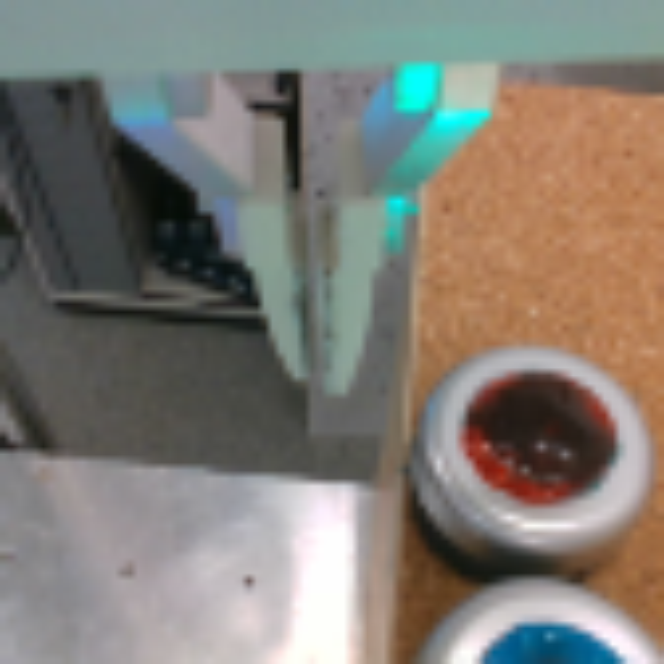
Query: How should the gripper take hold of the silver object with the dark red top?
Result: Grip its outer rim gently from opposite sides.
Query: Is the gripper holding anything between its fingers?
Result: No, there is nothing held between its fingers.
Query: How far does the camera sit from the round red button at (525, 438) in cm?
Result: 23.3 cm
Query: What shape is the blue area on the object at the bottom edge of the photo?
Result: The part that can be seen looks round.
